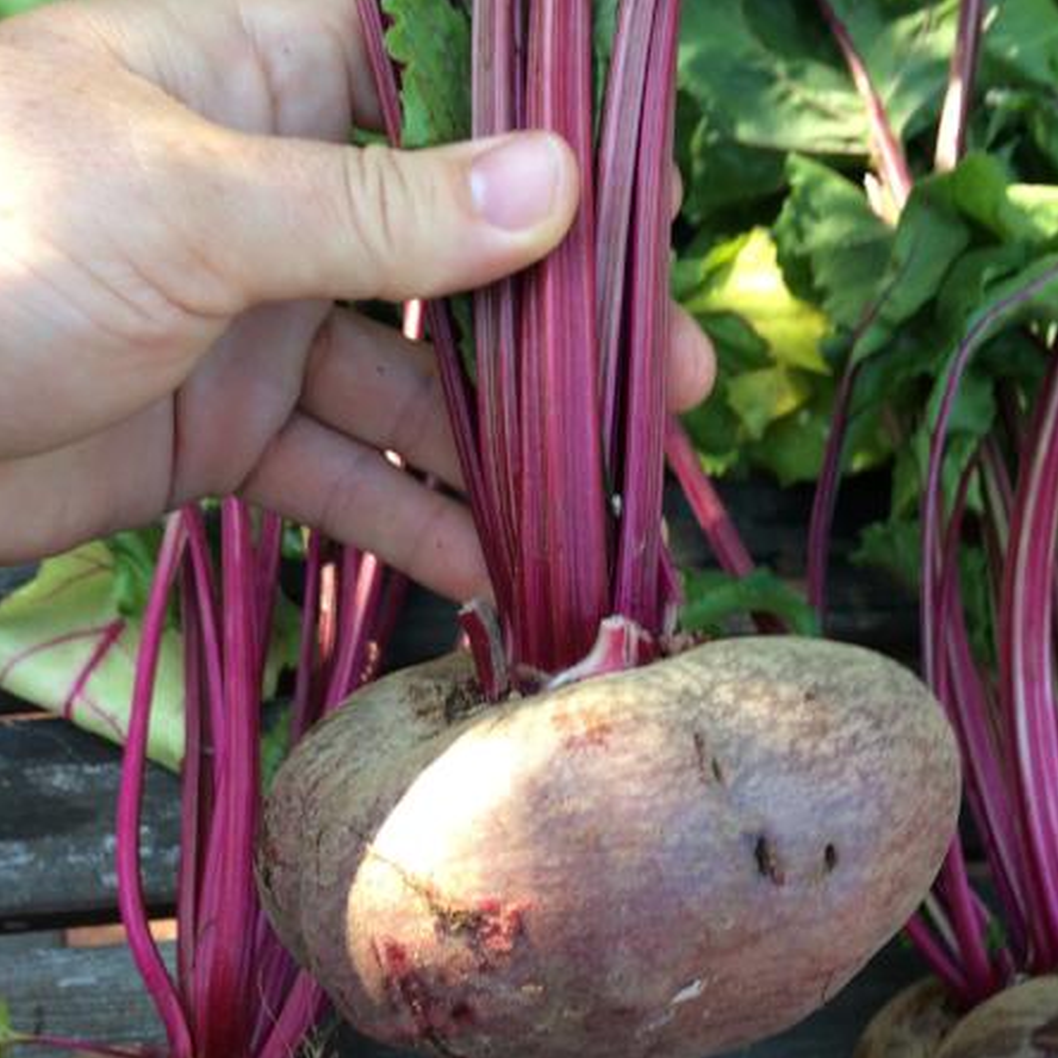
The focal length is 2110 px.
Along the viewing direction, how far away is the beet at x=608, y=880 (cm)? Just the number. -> 34.7
